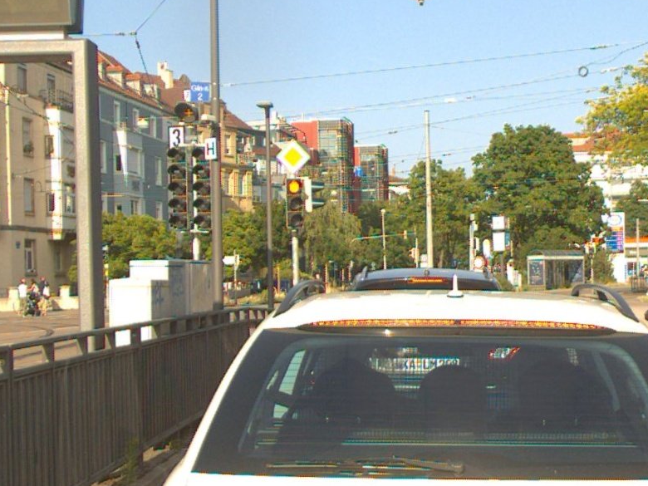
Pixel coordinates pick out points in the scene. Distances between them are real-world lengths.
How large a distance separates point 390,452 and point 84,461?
4.70 m

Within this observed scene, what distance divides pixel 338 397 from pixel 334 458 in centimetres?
18

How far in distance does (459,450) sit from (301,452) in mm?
398

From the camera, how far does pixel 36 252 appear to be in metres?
81.4

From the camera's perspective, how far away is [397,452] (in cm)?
324

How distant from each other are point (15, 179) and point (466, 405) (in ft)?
254

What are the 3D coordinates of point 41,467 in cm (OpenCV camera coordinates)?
(-142, 109, 697)

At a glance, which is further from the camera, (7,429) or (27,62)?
(27,62)

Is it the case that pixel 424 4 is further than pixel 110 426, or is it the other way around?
pixel 424 4

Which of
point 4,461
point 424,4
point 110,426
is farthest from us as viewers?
point 424,4

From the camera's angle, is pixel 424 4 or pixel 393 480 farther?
pixel 424 4

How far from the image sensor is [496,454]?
127 inches

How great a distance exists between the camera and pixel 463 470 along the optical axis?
329 centimetres

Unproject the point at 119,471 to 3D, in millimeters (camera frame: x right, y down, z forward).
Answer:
(-1280, 1372, 8567)

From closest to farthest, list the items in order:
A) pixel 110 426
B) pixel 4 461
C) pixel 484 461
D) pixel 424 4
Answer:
pixel 484 461 < pixel 4 461 < pixel 110 426 < pixel 424 4

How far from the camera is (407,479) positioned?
3.25 metres

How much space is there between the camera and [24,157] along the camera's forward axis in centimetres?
8028

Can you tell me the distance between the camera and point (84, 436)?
7.74 meters

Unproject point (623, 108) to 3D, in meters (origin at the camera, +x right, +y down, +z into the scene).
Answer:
(15.46, -6.65, 68.34)

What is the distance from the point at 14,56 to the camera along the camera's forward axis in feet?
28.5

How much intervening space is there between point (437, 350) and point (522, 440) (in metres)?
0.37

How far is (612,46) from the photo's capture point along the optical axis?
29815 mm

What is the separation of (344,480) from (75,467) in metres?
4.56
